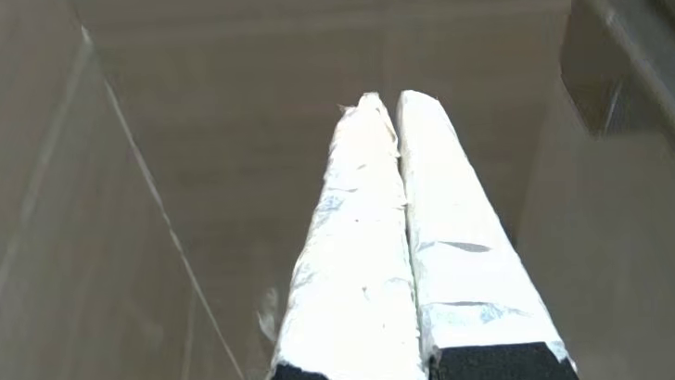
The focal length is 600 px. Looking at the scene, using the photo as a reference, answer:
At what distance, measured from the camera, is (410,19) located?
0.384 meters

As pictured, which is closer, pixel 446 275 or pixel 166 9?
pixel 446 275

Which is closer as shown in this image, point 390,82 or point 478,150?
point 390,82

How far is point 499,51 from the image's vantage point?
0.409 m

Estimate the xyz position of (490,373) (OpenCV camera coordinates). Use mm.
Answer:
(18, 22, 73)

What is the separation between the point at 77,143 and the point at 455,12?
0.811ft

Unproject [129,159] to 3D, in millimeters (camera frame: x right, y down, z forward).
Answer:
(-153, -23, 441)

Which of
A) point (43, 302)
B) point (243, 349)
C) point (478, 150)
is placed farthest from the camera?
point (243, 349)

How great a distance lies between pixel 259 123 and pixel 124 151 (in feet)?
0.324

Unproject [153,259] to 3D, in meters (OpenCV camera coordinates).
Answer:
(-0.147, 0.055, 0.484)

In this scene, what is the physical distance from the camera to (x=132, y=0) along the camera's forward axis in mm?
354

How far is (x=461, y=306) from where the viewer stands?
0.080m

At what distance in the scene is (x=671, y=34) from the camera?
0.173 metres

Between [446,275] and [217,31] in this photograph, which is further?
[217,31]

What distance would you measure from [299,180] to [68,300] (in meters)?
0.219

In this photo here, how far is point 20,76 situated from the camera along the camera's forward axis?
290 millimetres

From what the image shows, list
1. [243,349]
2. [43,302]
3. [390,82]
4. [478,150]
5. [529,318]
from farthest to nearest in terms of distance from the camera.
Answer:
[243,349]
[478,150]
[390,82]
[43,302]
[529,318]

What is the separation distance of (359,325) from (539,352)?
0.022 metres

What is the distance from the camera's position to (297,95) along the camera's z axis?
427mm

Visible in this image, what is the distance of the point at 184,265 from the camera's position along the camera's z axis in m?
0.581

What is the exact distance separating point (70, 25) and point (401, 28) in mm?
205

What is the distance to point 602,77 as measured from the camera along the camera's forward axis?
18.3 cm

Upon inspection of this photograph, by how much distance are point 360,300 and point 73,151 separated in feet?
1.017
